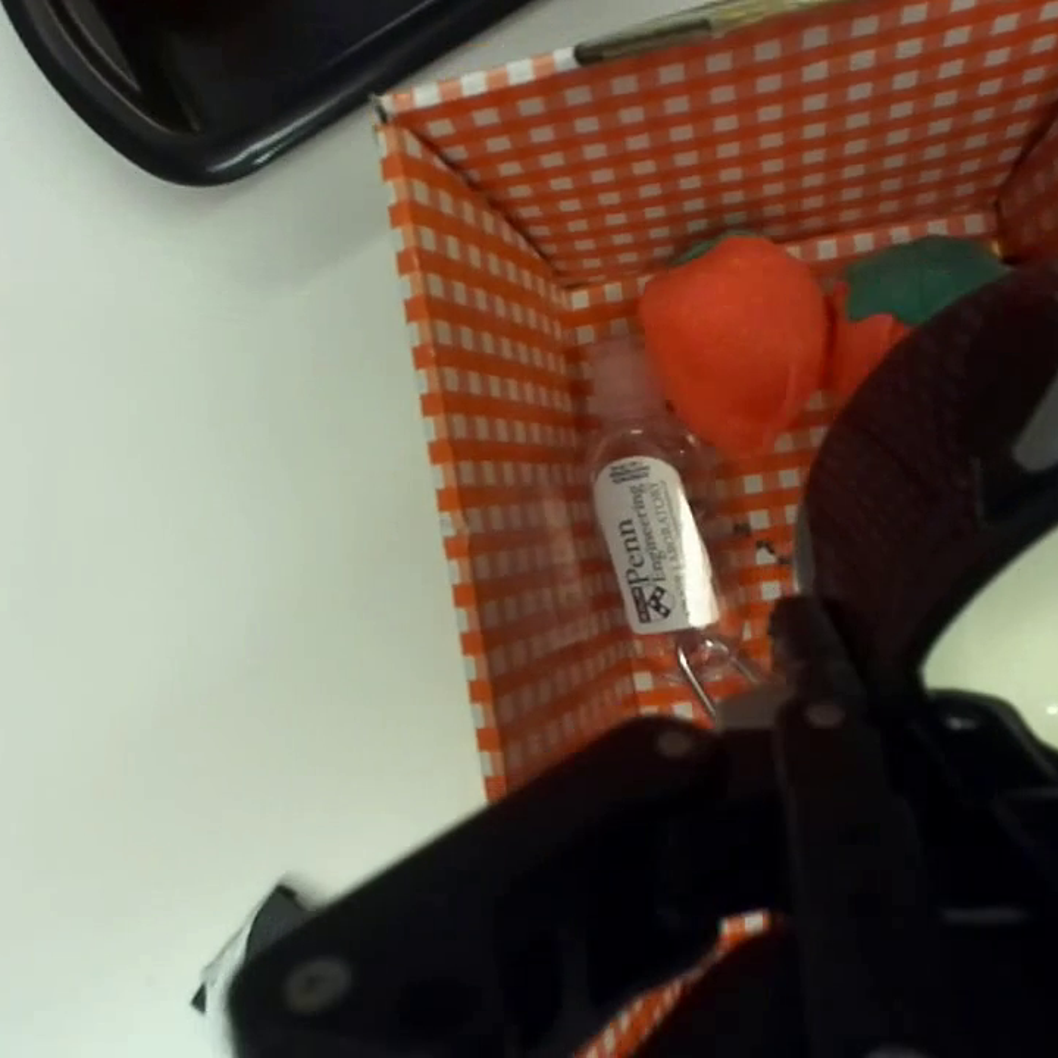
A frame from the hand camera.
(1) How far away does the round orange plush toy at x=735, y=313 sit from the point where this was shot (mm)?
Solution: 279
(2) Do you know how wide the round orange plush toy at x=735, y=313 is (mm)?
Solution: 48
